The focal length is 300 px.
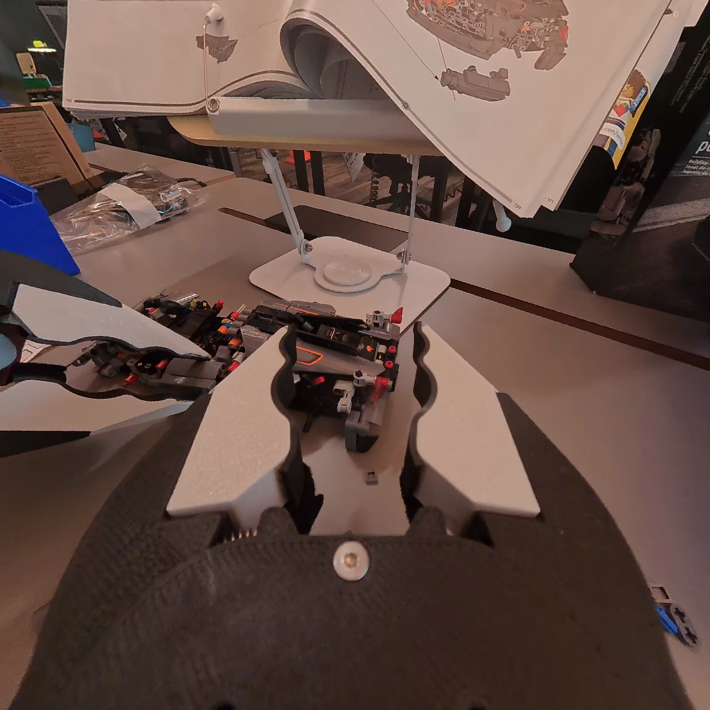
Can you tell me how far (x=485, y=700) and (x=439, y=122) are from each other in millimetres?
255

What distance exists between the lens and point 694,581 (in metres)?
0.159

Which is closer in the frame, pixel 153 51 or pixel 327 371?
pixel 327 371

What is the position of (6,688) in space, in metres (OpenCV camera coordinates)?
(-0.160, 0.153, 0.137)

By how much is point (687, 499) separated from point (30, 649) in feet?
1.230

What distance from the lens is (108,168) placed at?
2.657 ft

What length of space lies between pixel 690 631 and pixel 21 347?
0.373 meters

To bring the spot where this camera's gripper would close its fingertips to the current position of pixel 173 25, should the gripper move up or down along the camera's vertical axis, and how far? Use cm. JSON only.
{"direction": "up", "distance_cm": 27.8}

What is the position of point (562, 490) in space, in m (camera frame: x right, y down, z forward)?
(0.045, 0.029, 0.064)

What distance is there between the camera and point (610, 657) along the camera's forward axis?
4.1cm

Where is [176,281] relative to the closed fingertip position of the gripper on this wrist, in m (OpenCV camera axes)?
(-0.235, -0.081, 0.238)

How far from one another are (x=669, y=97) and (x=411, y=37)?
0.257 meters

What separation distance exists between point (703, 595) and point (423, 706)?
0.736 feet

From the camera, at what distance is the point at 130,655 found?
4.0 cm

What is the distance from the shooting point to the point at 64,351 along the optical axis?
11.61 inches

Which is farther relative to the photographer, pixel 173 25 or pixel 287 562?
pixel 173 25

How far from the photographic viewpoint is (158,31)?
0.267 m

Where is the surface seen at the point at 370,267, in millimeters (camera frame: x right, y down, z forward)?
(20, -112, 383)

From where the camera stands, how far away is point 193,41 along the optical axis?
0.264 m

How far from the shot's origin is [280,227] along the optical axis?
0.519 meters

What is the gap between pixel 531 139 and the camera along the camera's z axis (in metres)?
0.207

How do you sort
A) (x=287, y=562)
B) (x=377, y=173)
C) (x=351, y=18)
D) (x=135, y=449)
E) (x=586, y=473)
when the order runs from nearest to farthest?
(x=287, y=562)
(x=351, y=18)
(x=586, y=473)
(x=135, y=449)
(x=377, y=173)

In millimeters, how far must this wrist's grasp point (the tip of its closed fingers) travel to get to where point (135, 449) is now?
197

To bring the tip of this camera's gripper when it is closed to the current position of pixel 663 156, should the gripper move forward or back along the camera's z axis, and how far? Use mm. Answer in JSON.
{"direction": "forward", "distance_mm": 116}

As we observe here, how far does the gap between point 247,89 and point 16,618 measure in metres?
0.366

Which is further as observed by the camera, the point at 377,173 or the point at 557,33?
the point at 377,173

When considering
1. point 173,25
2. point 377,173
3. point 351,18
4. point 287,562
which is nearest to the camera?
point 287,562
